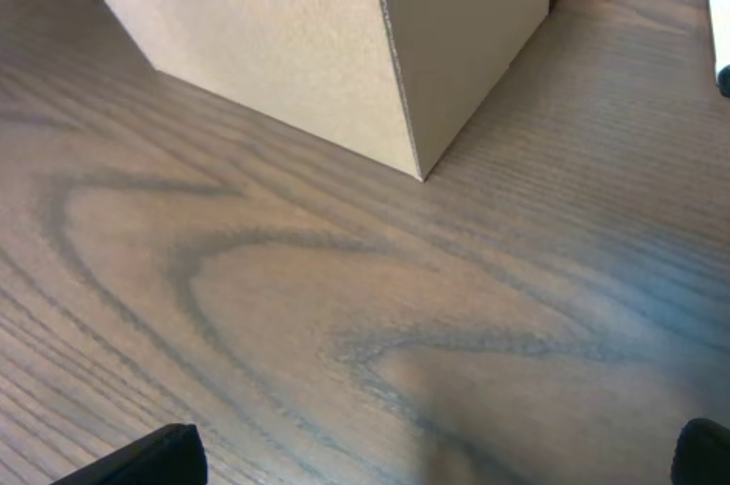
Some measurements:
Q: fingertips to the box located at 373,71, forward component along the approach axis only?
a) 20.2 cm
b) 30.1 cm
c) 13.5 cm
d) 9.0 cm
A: c)
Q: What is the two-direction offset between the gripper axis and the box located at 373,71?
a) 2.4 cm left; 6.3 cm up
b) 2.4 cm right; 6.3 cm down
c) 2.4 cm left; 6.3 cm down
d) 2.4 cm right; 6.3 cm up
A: a)
